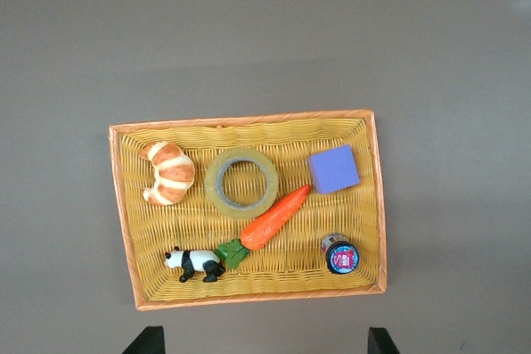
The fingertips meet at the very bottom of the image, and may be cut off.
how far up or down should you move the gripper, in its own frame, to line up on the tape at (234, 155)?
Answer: up: 12.4 centimetres
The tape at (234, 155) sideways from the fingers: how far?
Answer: left: 7.1 centimetres
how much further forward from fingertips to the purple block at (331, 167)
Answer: 36.5 centimetres
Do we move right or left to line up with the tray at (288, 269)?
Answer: right
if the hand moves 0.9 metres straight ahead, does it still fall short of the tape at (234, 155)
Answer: no
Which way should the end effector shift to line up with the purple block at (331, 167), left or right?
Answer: right
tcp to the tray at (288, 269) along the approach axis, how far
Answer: 42.6 centimetres
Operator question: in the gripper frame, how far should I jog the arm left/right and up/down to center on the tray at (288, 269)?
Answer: right: 1.0 centimetres / down: 6.4 centimetres
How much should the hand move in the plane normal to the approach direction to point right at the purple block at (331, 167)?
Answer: right: 7.6 centimetres / up: 10.6 centimetres
